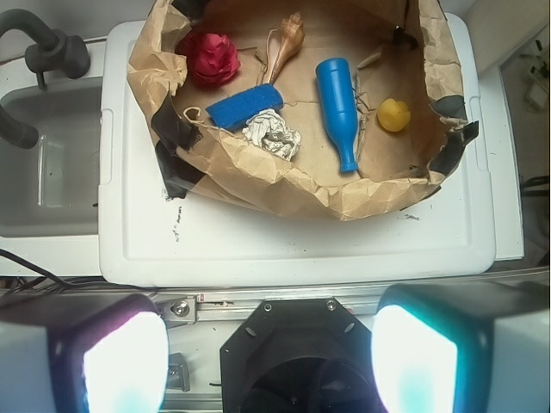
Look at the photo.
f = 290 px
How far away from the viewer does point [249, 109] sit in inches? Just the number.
10.3
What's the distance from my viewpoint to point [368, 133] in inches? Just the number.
10.9
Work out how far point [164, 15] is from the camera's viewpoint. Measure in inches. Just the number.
7.8
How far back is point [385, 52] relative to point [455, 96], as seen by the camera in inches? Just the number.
3.5
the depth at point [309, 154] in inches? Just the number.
11.0
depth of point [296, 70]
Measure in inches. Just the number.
11.3
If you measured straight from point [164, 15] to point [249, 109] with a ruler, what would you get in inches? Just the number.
4.0
